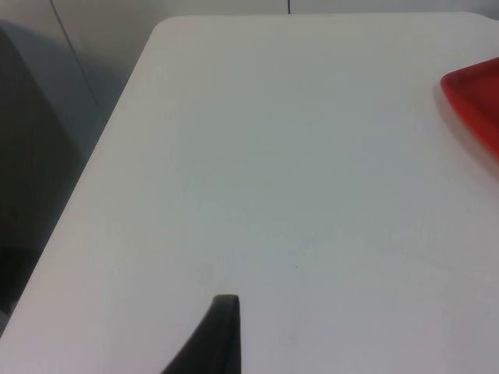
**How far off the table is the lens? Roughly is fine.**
16 inches

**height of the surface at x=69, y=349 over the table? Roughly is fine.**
0 inches

